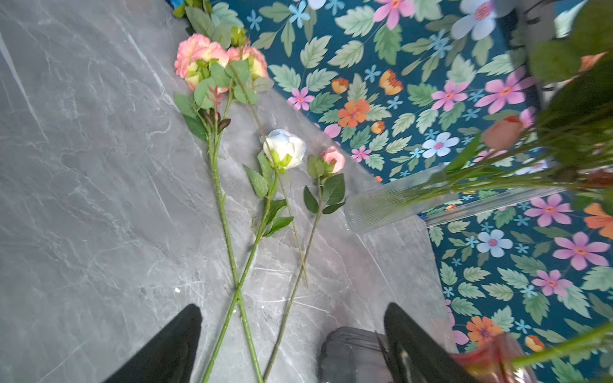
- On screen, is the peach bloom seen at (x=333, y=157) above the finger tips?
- yes
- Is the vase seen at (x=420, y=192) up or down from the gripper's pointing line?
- down
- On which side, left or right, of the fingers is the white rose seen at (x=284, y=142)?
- left
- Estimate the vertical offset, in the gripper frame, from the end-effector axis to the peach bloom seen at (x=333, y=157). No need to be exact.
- down 5 centimetres
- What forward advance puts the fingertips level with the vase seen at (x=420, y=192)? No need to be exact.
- roughly 29 centimetres
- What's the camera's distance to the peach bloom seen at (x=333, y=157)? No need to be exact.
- roughly 46 centimetres
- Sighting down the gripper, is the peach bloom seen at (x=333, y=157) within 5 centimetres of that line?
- no
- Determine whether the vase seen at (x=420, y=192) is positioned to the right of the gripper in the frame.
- yes
